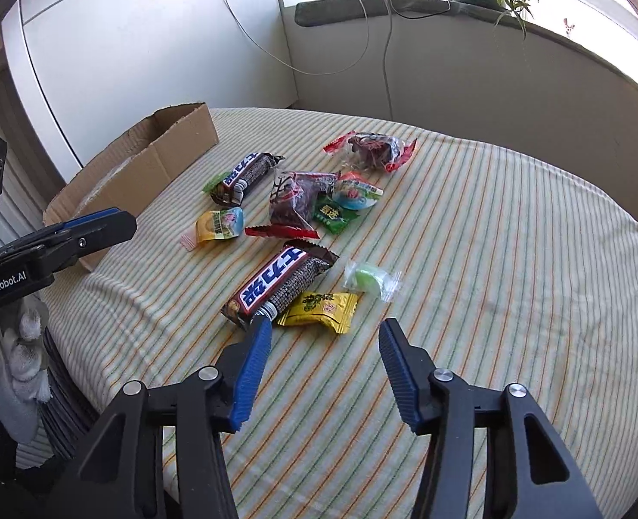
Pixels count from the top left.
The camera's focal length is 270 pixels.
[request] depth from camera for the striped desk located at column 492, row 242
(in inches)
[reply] 6.6
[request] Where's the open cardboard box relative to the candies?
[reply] The cardboard box is to the left of the candies.
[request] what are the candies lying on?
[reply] a striped cloth
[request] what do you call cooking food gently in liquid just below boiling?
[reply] simmering
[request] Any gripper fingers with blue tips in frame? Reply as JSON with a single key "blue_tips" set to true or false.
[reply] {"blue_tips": true}
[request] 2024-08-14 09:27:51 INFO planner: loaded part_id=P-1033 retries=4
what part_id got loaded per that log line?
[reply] The part_id loaded was P-1033.
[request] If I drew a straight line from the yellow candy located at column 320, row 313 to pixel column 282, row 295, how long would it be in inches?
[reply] 1.0
